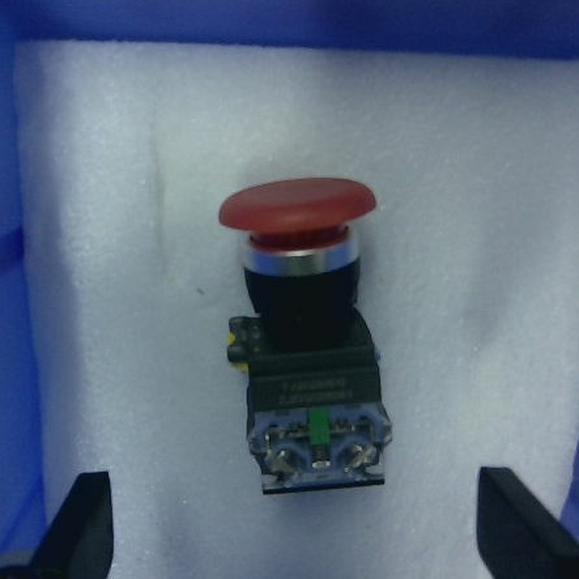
Query: tool tip to the foam at <496, 161>, distance please
a. 2.4 inches
b. 12.0 inches
c. 7.0 inches
d. 4.1 inches
Result: d
